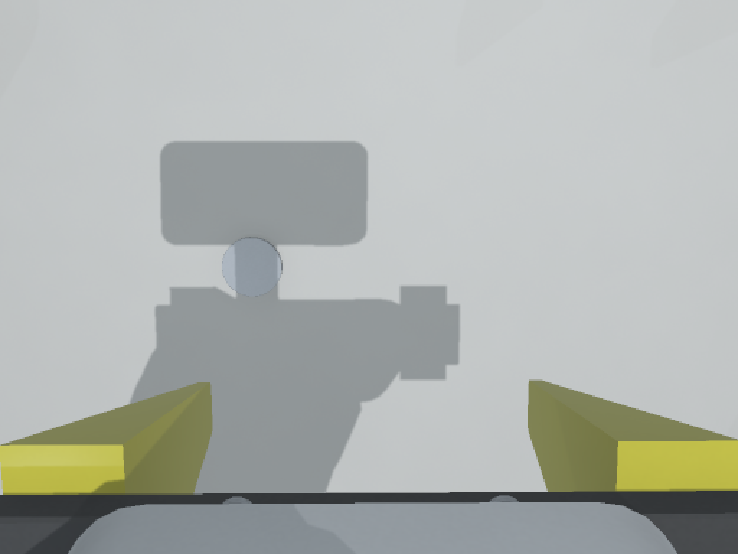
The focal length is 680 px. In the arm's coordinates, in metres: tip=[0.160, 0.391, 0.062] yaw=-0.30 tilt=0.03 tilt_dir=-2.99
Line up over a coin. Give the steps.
Coin: at (251, 266)
Going straight down, the gripper lands at: (376, 260)
Gap right in the picture ≈ -0.049 m
Gap up in the picture ≈ -0.001 m
Picture right, in the arm's axes = (cos(yaw), sin(yaw)) = (cos(-0.30), sin(-0.30)) = (0.955, -0.296)
Picture up, in the arm's axes = (-sin(yaw), cos(yaw)) = (0.296, 0.955)
Move = gap right * picture right + gap up * picture up = -0.049 * (0.955, -0.296) + (-0.001) * (0.296, 0.955) = (-0.047, 0.014) m
Goal = tip + move = (0.160, 0.391) + (-0.047, 0.014) = (0.113, 0.405) m
Distance to move = sqrt((-0.047)^2 + 0.014^2) = 0.049 m
Already lined up (within 0.02 m)? 0.049 >= 0.02, so no
